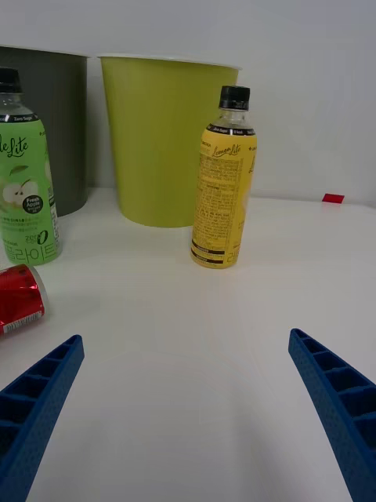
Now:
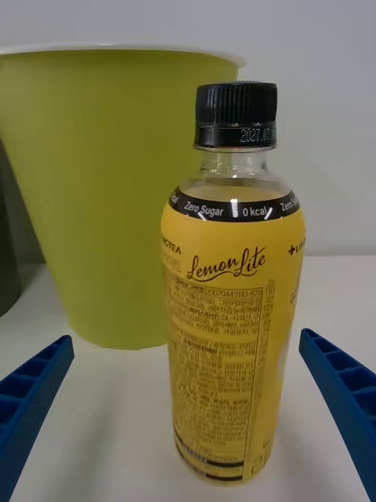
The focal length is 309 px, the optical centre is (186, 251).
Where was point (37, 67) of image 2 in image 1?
[147, 65]
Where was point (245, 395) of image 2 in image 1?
[228, 212]
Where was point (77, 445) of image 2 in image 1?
[142, 254]
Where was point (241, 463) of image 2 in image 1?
[223, 252]
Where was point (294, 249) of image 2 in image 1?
[251, 148]
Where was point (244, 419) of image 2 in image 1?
[227, 225]
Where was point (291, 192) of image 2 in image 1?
[252, 128]
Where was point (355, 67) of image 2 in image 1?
[311, 74]
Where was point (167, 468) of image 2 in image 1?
[187, 263]
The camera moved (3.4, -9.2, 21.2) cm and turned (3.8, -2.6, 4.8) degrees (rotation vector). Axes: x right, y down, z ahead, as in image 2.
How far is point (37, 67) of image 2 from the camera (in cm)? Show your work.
Match in image 1: (147, 65)
Lens distortion: small
Without the rotation = (147, 65) rotated by (-3.8, 2.6, -4.8) degrees = (148, 96)
Parallax in x = 148 − 37 = 111 px
Pixels from centre = 148 − 186 = -38 px
Depth = (focal length × move right − pixels from centre × move ahead) / parallax = (309 × 3.4 − (-38) × 21.2) / 111 = (1050.6 − (-805.6)) / 111 = 1856.2 / 111 = 16.7 cm
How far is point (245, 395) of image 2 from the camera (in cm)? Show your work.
Match in image 1: (228, 212)
Lens distortion: small
Without the rotation = (228, 212) rotated by (-3.8, 2.6, -4.8) degrees = (239, 229)
Parallax in y = 229 − 395 = -166 px
Pixels from centre = 229 − 251 = -22 px
Depth = (focal length × move down − pixels from centre × move ahead) / parallax = (309 × (-9.2) − (-22) × 21.2) / (-166) = (-2842.8 − (-466.4)) / (-166) = -2376.4 / (-166) = 14.3 cm
